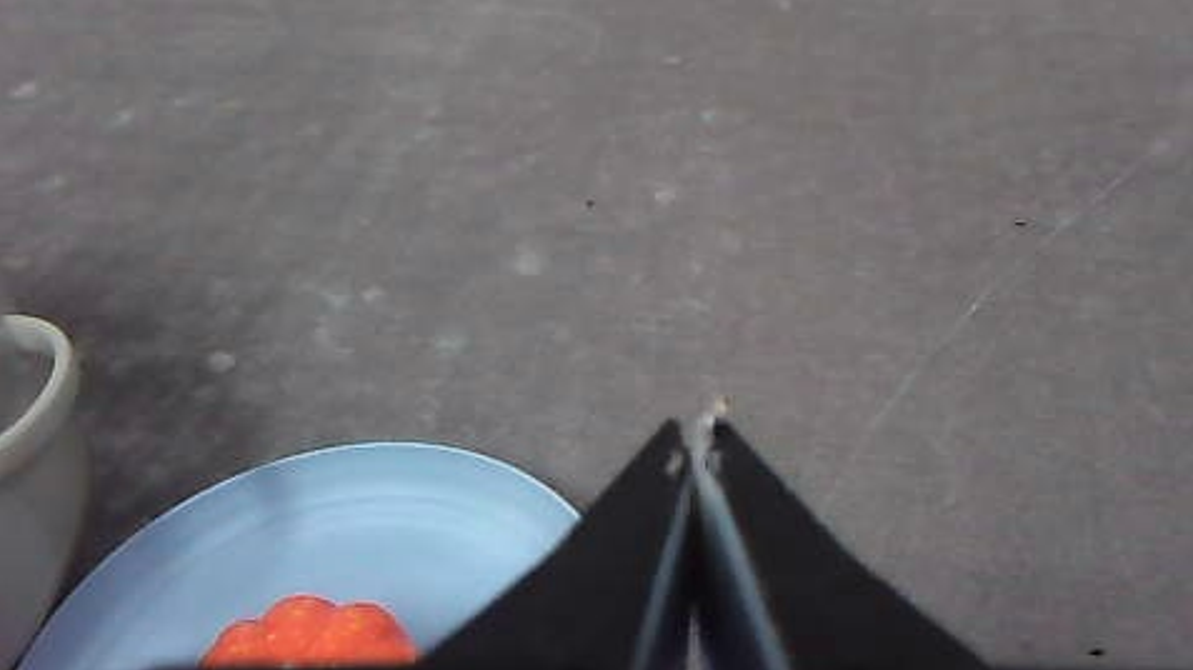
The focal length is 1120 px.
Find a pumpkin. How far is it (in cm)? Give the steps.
Pixel: (306, 633)
Edges: (220, 633), (403, 629)
Apparent size = √((403 - 220)² + (633 - 629)²) = 183 px
Actual size ≈ 5.3 cm
Distance from the camera = focal length × actual size / apparent size = 1120 × 5.3 / 183 = 32.4 cm
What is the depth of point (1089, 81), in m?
0.683
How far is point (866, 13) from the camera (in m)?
0.756
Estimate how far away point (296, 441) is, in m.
0.466
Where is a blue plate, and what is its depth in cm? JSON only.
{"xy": [353, 538], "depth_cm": 42.3}
